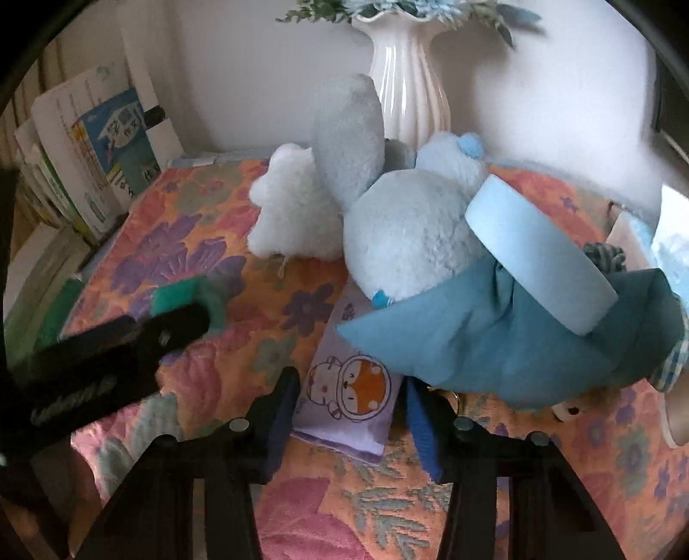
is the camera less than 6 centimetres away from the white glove not in frame
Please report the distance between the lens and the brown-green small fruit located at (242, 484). brown-green small fruit not found
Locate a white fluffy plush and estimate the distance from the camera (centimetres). (293, 216), 15.6 centimetres
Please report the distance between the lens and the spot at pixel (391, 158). 10.2 centimetres
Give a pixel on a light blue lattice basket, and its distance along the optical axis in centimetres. light blue lattice basket not found
